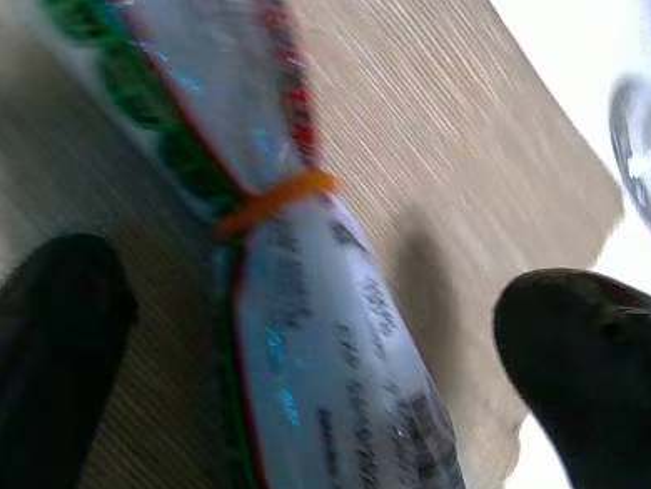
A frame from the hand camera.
[request] How far does the camera sit from the point at (446,60)? A rough figure will do.
[reply] 165 mm
[request] The point at (404,239) closer than 300 mm to the lens?
[reply] Yes
[request] Quick one: the point at (529,351) or the point at (616,132), which is farther out from the camera?
[reply] The point at (616,132)
[request] Distance, the plastic-wrapped green packet located at (266,274) to the point at (616,132)? A rough figure will do.
[reply] 163 mm
[request] Say the depth of the plastic-wrapped green packet located at (266,274). A rough figure will do.
[reply] 93 mm
